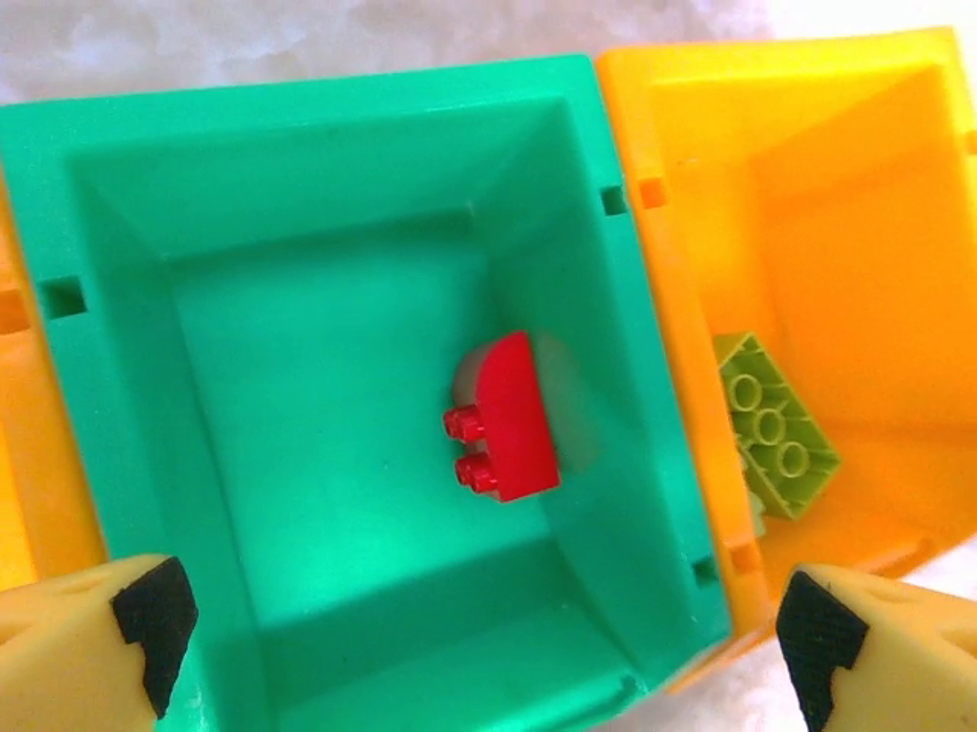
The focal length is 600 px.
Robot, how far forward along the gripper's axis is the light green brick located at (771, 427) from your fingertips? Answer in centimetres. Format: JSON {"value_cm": 11.8}
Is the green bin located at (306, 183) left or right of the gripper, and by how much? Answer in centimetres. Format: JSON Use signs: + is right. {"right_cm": -4.5}
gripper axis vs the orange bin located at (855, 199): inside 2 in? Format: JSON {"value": false}
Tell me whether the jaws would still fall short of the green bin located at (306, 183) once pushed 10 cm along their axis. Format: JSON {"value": false}
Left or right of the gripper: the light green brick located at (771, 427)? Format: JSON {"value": "right"}
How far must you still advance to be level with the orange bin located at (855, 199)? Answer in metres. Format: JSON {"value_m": 0.142}
